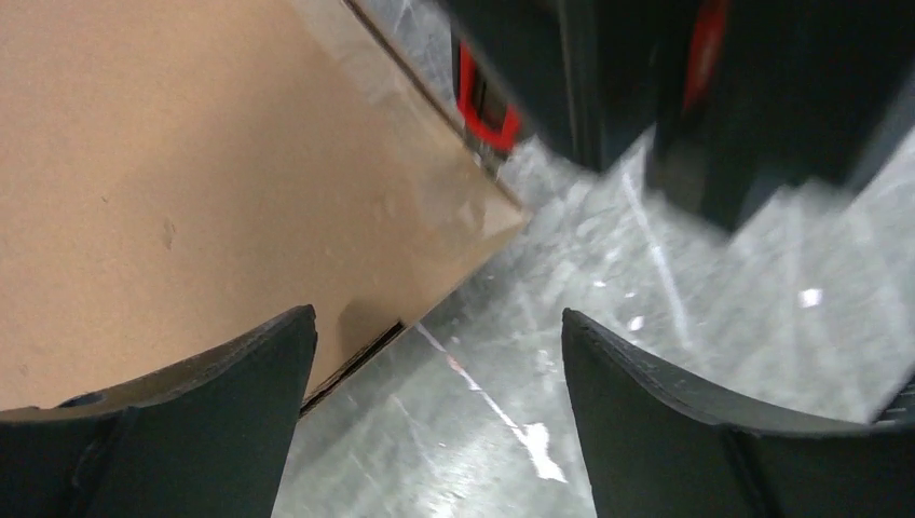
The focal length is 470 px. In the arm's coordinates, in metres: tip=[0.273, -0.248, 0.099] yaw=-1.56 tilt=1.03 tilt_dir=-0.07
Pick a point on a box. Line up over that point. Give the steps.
Box: at (243, 178)
Spot straight below the gripper: (431, 317)
Offset right in the picture ≈ -0.069 m
Offset up in the picture ≈ 0.050 m
Picture right, in the arm's axes = (cos(yaw), sin(yaw)) = (cos(-1.56), sin(-1.56)) = (0.011, -1.000)
Picture up, in the arm's axes = (-sin(yaw), cos(yaw)) = (1.000, 0.011)
Move = offset right · picture right + offset up · picture up = -0.069 · (0.011, -1.000) + 0.050 · (1.000, 0.011) = (0.049, 0.070) m
Target = tip + move = (0.273, -0.248) + (0.049, 0.070) = (0.322, -0.178) m
Length of the move = √(0.049² + 0.070²) = 0.085 m
Lined up already (within 0.02 m)? 0.085 ≥ 0.02, so no
